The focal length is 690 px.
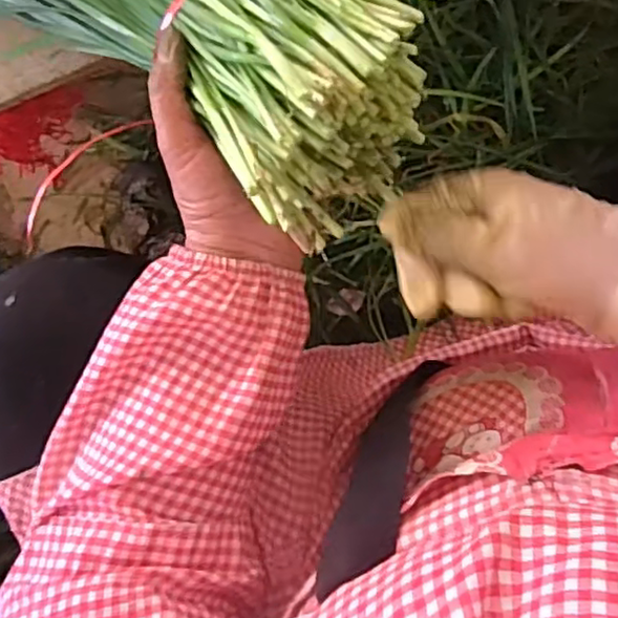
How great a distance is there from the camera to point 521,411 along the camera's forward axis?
34.1 centimetres

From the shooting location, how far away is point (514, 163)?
0.572 m

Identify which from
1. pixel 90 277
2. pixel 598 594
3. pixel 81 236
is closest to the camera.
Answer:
pixel 598 594

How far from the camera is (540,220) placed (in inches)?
10.89

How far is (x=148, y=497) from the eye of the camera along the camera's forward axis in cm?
30.7

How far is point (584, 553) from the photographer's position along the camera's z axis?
0.629 feet

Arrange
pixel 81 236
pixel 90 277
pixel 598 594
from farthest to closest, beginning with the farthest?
pixel 81 236, pixel 90 277, pixel 598 594

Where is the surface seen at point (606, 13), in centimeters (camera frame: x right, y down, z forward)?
(26.8, -26.9, 60.3)

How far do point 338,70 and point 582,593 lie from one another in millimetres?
196

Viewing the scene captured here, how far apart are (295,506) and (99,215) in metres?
0.553

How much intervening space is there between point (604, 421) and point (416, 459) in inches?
3.47

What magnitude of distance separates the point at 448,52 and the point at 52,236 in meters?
0.498

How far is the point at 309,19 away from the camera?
280 mm

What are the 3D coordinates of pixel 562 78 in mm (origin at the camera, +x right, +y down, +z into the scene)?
(221, -203, 589)

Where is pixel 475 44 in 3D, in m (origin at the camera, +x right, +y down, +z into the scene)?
(0.147, -0.236, 0.592)

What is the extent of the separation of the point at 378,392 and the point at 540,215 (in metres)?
0.167

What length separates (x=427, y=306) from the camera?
30.7 centimetres

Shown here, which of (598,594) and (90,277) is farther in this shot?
(90,277)

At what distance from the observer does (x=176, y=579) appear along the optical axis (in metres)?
0.302

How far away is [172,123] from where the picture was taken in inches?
12.36

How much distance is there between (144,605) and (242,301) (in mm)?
129

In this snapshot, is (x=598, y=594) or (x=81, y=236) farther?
(x=81, y=236)
